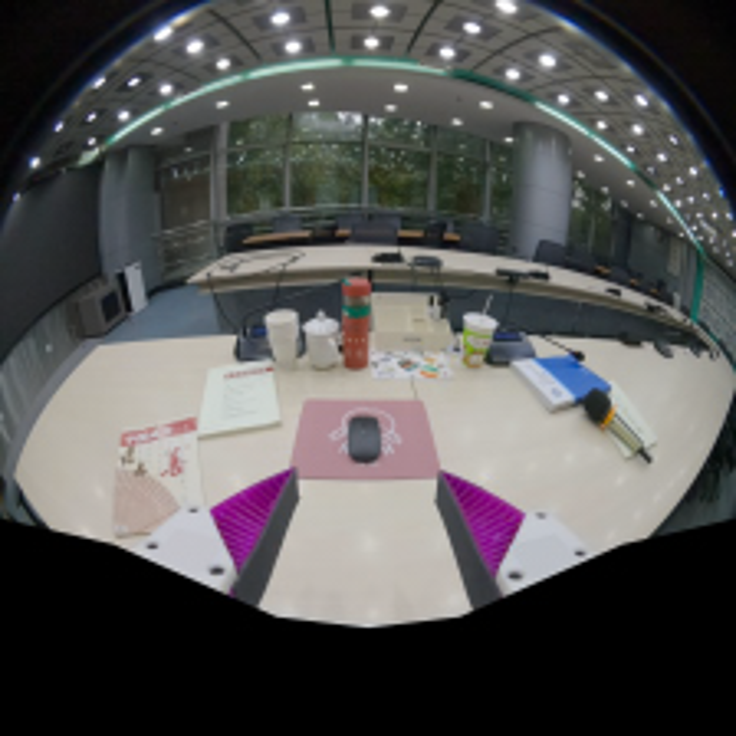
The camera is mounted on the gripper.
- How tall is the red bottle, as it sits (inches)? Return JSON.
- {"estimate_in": 8.6}
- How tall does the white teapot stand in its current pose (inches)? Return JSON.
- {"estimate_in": 4.8}
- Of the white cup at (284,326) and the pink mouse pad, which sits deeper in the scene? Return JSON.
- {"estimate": "white cup"}
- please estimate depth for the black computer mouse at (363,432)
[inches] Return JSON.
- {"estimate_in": 20.6}
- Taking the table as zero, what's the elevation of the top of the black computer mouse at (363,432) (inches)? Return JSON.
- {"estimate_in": 0.7}
